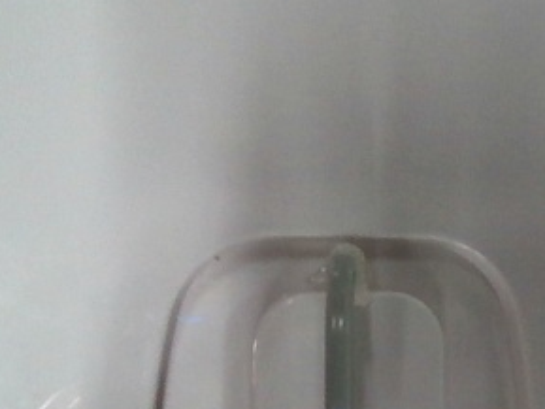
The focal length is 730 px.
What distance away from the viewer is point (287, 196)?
0.670ft

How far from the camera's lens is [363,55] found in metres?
0.207

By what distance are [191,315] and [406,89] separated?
8.6cm

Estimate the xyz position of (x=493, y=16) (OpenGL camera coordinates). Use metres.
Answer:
(0.063, 0.054, -0.207)

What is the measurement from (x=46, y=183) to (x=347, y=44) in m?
0.088

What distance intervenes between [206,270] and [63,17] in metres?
0.073

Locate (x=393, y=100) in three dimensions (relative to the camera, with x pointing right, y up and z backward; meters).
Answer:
(0.034, 0.029, -0.206)

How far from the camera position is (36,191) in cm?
19.5

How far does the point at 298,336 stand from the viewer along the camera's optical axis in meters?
0.198

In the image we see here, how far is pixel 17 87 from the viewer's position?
0.638ft

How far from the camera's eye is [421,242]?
20.5 cm

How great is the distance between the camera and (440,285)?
204 millimetres

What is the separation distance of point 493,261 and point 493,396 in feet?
0.129

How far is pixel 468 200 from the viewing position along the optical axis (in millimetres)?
205

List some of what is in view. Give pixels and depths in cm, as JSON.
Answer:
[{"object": "thin upright handle", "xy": [340, 370], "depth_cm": 18.8}]
